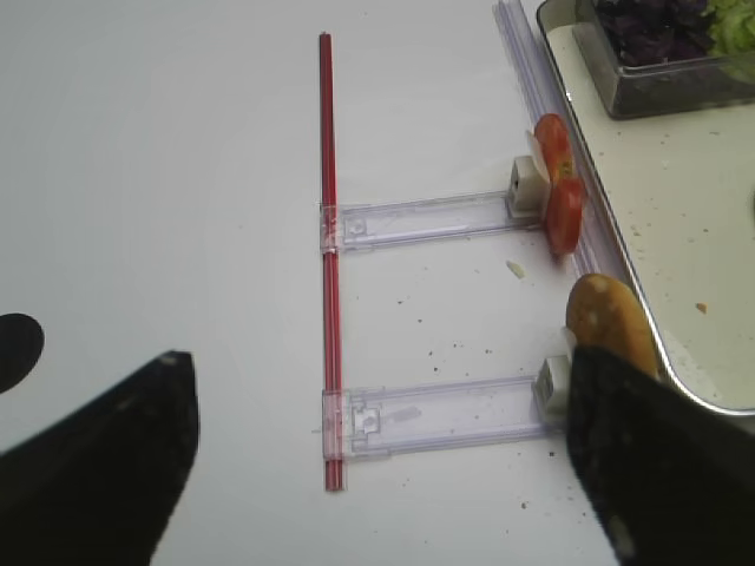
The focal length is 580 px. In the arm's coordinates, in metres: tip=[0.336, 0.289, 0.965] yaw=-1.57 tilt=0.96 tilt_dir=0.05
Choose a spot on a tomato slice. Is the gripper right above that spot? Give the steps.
Tomato slice: at (564, 205)
Going straight down, the gripper lands at: (407, 536)
Offset right in the picture ≈ 0.098 m
Offset up in the picture ≈ 0.164 m
Picture right, in the arm's axes = (cos(yaw), sin(yaw)) = (cos(-1.57), sin(-1.57)) = (0.001, -1.000)
Picture up, in the arm's axes = (-sin(yaw), cos(yaw)) = (1.000, 0.001)
Move = offset right · picture right + offset up · picture up = 0.098 · (0.001, -1.000) + 0.164 · (1.000, 0.001) = (0.164, -0.098) m
Goal = tip + move = (0.336, 0.289) + (0.164, -0.098) = (0.500, 0.191) m
Length of the move = √(0.164² + (-0.098)²) = 0.191 m
Lined up (within 0.02 m)? 0.191 ≥ 0.02, so no
